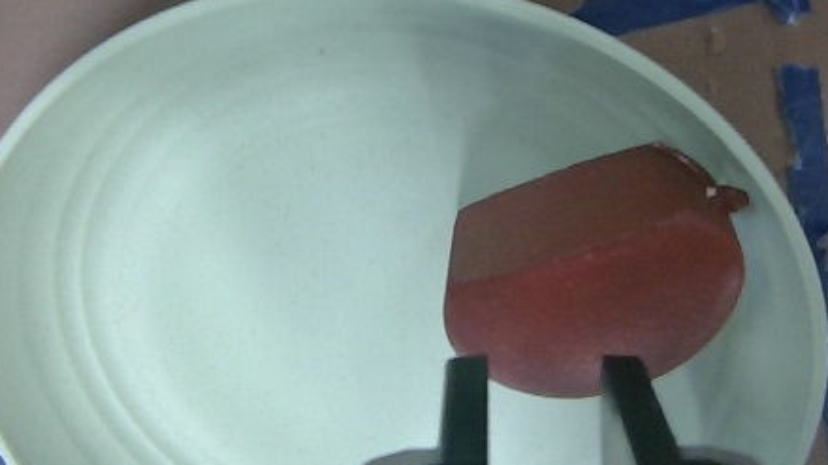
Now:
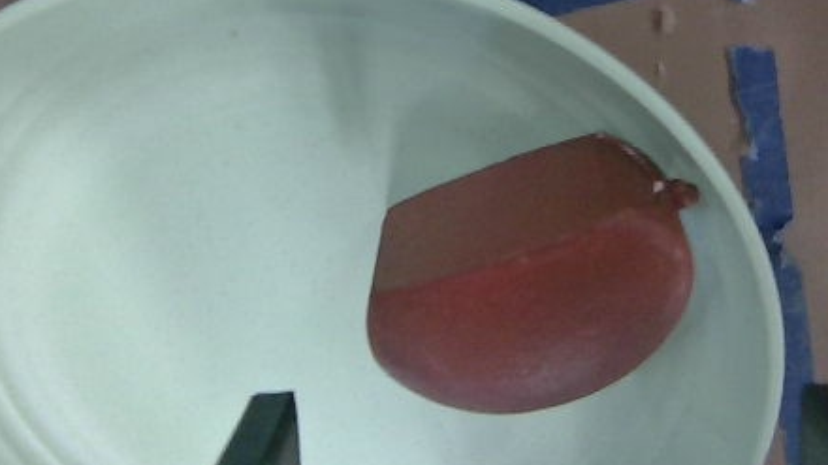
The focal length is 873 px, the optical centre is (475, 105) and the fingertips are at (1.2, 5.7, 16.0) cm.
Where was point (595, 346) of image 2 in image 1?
[653, 336]
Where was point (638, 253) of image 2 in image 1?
[694, 252]
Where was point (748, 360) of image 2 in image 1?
[794, 356]
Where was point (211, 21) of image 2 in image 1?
[303, 40]
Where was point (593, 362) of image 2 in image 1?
[652, 351]
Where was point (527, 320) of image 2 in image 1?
[592, 312]
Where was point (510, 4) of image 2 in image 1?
[574, 25]
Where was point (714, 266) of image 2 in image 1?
[762, 267]
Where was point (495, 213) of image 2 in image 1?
[560, 215]
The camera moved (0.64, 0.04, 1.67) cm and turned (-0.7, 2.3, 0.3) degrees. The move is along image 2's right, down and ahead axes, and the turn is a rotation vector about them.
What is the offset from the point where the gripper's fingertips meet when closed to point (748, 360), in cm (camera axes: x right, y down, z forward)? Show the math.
Match in image 1: (794, 356)
Lens distortion: small
With the camera's turn undone = (794, 356) rotated by (0.7, -2.3, -0.3) degrees = (755, 340)
Parallax in y = 340 − 360 = -20 px
Pixels from centre = 340 − 105 = 235 px
Depth = (focal length × move down − pixels from centre × move ahead) ÷ parallax = (873 × 0.04 − 235 × 1.67) ÷ (-20) = (34.92 − 392.45) ÷ (-20) = -357.53 ÷ (-20) = 17.9 cm
Right of the camera = (x − centre x) × depth ÷ focal length = (748 − 475) × 17.9 ÷ 873 = 5.6 cm
Down from the camera = (y − centre y) × depth ÷ focal length = (360 − 105) × 17.9 ÷ 873 = 5.2 cm
Offset = (right, down, depth) − fingertips = (5.6, 5.2, 17.9) − (1.2, 5.7, 16.0) = (4.4, -0.5, 1.9) cm
Between the fingers? no
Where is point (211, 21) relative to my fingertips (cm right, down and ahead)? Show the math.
Match in image 1: (303, 40)
Lens distortion: small
With the camera's turn undone = (303, 40) rotated by (0.7, -2.3, -0.3) degrees = (266, 30)
Parallax in x = 266 − 211 = 55 px
Pixels from centre = 266 − 475 = -209 px
Depth = (focal length × move right − pixels from centre × move ahead) ÷ parallax = (873 × 0.64 − (-209) × 1.67) ÷ 55 = (558.72 − (-349.03)) ÷ 55 = 907.75 ÷ 55 = 16.5 cm
Right of the camera = (x − centre x) × depth ÷ focal length = (211 − 475) × 16.5 ÷ 873 = -5.0 cm
Down from the camera = (y − centre y) × depth ÷ focal length = (21 − 105) × 16.5 ÷ 873 = -1.6 cm
Offset = (right, down, depth) − fingertips = (-5.0, -1.6, 16.5) − (1.2, 5.7, 16.0) = (-6.2, -7.3, 0.5) cm
Between the fingers? no
